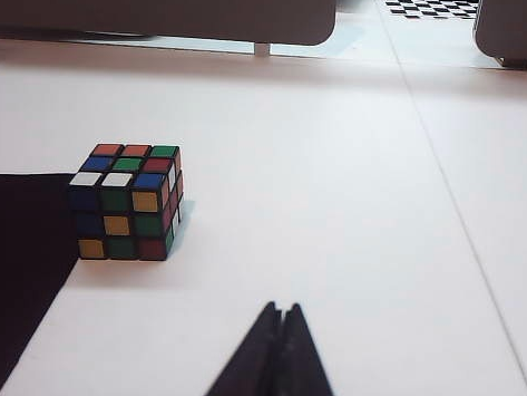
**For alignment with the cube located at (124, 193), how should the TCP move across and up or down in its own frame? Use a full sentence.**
The in-plane displacement from the gripper axis to the cube located at (124, 193) amounts to 12.6 cm left and 12.0 cm down.

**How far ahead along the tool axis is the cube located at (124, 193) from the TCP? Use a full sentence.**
Only counting the approach direction, the cube located at (124, 193) is forward of the fingertip plane by 18.6 cm.

